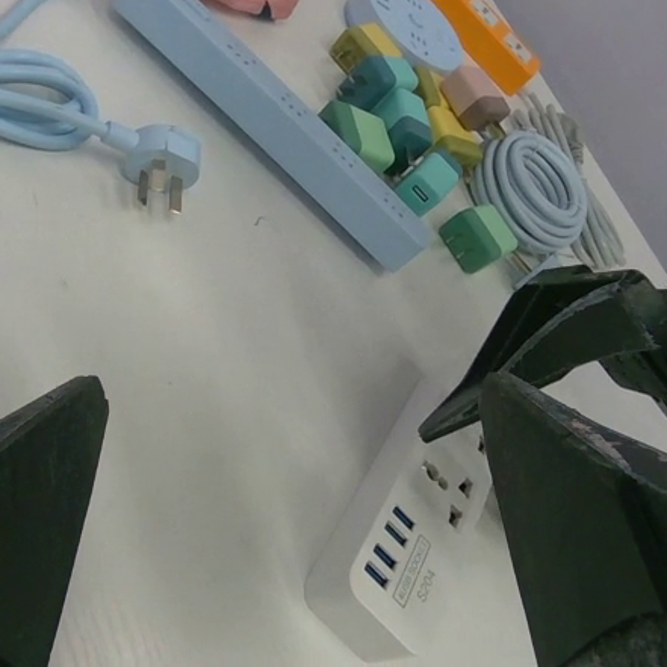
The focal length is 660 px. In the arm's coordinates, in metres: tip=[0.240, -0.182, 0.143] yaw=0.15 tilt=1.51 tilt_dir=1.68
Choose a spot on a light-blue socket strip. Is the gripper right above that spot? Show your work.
Light-blue socket strip: at (254, 93)
Spot straight below the gripper: (101, 534)
Gap right in the picture ≈ 0.034 m
Gap up in the picture ≈ 0.239 m
Picture right, in the arm's axes = (cos(yaw), sin(yaw)) = (cos(0.15), sin(0.15)) = (0.989, 0.149)
Picture up, in the arm's axes = (-sin(yaw), cos(yaw)) = (-0.149, 0.989)
Move = gap right × picture right + gap up × picture up = 0.034 × (0.989, 0.149) + 0.239 × (-0.149, 0.989) = (-0.002, 0.241) m
Target = tip + move = (0.240, -0.182) + (-0.002, 0.241) = (0.238, 0.059) m
Length of the move = √((-0.002)² + 0.241²) = 0.241 m
Lined up (within 0.02 m)? 0.241 ≥ 0.02, so no
